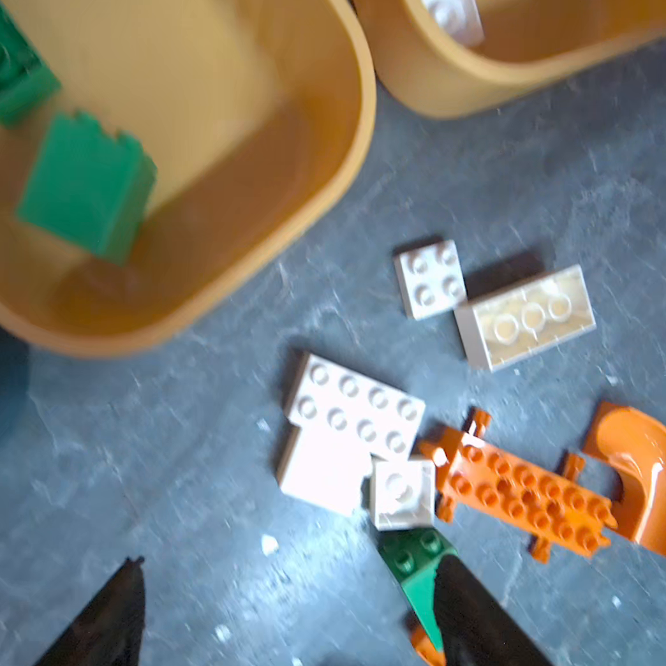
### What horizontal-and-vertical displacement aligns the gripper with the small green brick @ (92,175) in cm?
left by 7.0 centimetres, up by 6.7 centimetres

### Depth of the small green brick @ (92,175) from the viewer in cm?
15.3 centimetres

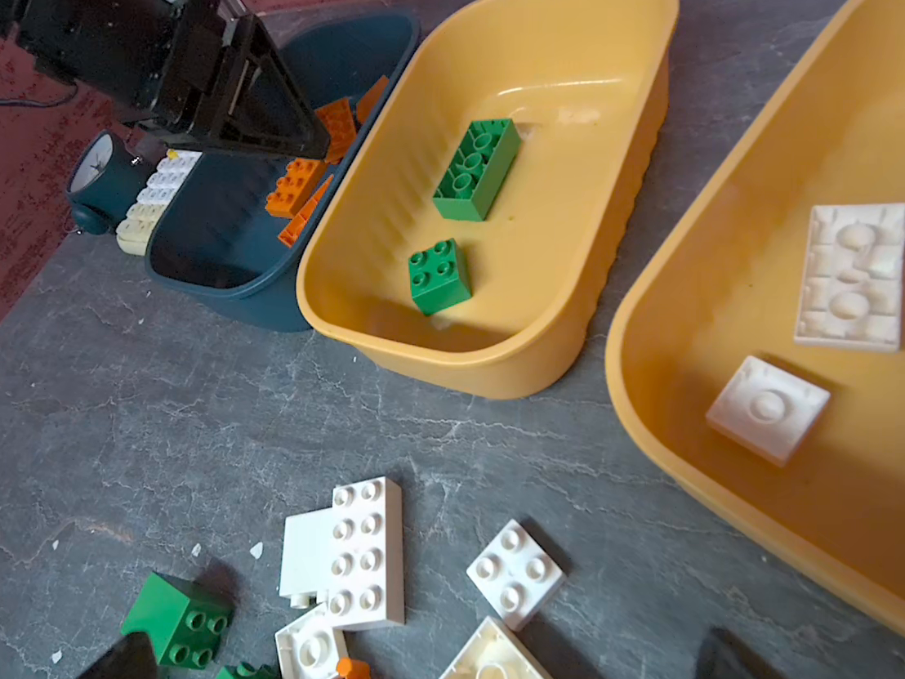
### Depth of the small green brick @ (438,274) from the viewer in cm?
32.2 centimetres

